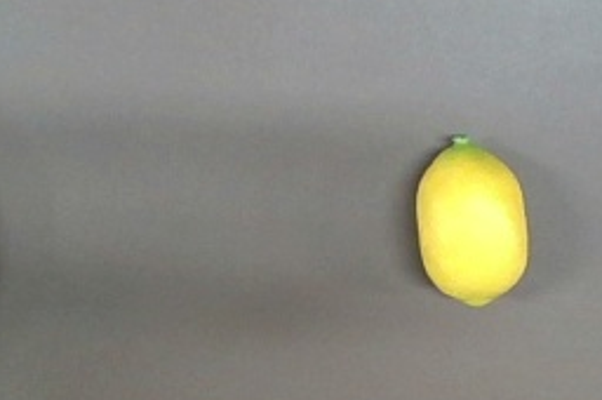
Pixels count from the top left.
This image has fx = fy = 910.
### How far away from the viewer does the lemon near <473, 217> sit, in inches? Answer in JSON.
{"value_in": 18.5}

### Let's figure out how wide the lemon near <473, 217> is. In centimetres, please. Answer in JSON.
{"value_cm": 5.7}

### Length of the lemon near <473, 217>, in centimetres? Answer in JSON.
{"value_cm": 8.9}

